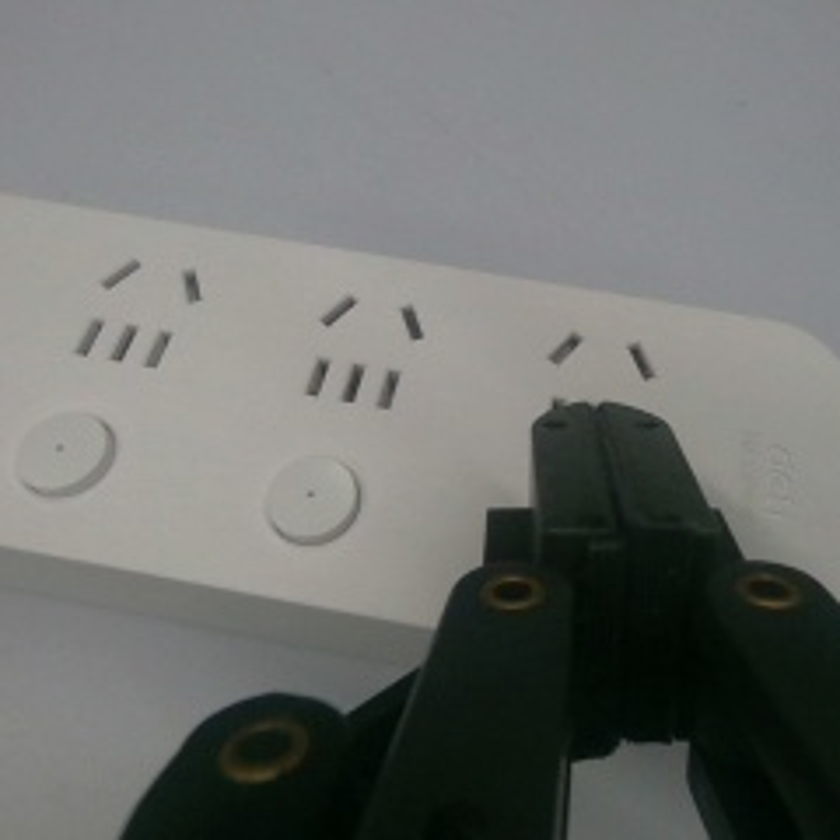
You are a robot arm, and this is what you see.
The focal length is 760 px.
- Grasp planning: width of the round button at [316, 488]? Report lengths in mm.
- 14 mm
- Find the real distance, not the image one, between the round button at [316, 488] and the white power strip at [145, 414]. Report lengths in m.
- 0.033 m
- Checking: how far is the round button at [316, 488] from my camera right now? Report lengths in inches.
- 4.8 in
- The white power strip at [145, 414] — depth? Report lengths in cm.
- 12.8 cm
